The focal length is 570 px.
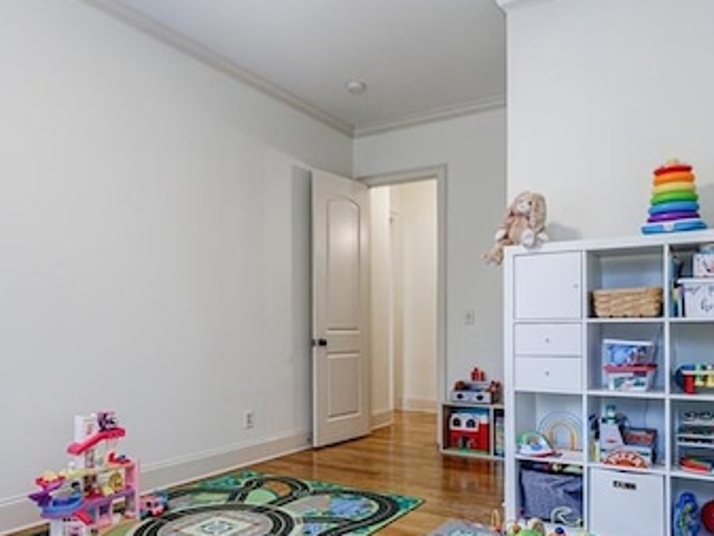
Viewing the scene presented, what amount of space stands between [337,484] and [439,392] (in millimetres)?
1426

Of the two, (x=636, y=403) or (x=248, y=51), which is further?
(x=248, y=51)

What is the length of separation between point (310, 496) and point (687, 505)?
1.83 m

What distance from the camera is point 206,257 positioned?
3661 mm

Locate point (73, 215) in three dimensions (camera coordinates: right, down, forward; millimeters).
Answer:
(-1441, -252, 2949)

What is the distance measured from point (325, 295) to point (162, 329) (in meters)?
1.47

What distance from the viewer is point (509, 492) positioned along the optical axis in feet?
8.34

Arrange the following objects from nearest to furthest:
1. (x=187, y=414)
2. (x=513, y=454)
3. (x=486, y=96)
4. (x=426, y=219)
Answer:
(x=513, y=454) < (x=187, y=414) < (x=486, y=96) < (x=426, y=219)

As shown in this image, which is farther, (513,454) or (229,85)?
(229,85)

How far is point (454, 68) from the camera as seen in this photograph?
402cm

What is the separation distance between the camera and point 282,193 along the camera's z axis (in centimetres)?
434

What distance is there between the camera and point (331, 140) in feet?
16.2

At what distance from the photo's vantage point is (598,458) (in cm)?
238

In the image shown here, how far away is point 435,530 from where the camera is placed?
8.14ft

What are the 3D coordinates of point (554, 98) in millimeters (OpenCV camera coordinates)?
(1021, -854, 3041)

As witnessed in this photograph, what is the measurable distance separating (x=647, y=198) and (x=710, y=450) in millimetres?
1185

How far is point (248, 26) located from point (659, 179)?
7.86 ft

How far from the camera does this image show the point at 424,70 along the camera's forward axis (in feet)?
13.3

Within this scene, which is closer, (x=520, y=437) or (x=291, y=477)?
(x=520, y=437)

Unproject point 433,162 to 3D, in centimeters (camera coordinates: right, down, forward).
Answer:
(63, -83, 475)

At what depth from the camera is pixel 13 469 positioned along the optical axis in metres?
2.56

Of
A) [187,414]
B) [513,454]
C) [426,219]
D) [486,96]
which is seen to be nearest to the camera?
[513,454]

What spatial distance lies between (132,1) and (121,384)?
6.75 feet
